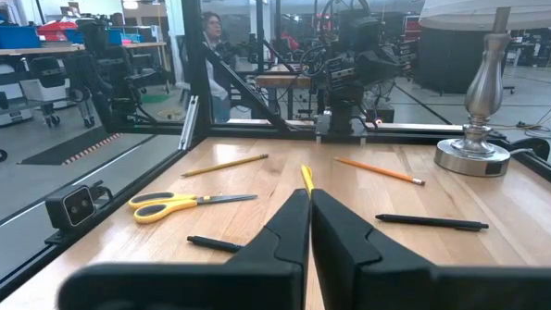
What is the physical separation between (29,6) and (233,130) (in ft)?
13.070

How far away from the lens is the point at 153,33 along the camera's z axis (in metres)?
4.283

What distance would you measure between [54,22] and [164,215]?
3.889 meters

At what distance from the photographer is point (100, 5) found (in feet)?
13.034

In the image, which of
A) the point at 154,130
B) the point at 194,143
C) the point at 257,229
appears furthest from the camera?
the point at 154,130

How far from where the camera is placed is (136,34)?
13.710ft

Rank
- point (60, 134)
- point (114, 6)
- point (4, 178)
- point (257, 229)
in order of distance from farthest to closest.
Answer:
1. point (114, 6)
2. point (60, 134)
3. point (4, 178)
4. point (257, 229)

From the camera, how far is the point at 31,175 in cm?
232.2

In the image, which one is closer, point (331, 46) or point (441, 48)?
point (331, 46)

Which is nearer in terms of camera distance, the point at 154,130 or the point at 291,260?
the point at 291,260

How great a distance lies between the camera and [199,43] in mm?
705

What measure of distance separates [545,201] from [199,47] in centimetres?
72.7

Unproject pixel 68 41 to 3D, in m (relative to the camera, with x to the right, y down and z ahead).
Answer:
(-2.238, -1.235, 3.273)

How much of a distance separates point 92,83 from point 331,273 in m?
0.888

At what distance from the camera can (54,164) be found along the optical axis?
2.532 metres

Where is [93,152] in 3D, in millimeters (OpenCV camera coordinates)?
(-1672, -26, 2770)

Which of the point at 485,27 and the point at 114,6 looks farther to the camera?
the point at 114,6

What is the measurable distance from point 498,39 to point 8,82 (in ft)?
12.626

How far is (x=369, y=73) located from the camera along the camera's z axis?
55.5cm

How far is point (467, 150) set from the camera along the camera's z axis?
567mm

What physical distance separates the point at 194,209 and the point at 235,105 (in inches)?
17.67

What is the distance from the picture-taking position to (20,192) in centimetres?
206.9

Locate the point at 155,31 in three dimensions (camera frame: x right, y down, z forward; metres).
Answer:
(-1.714, -1.755, 4.296)
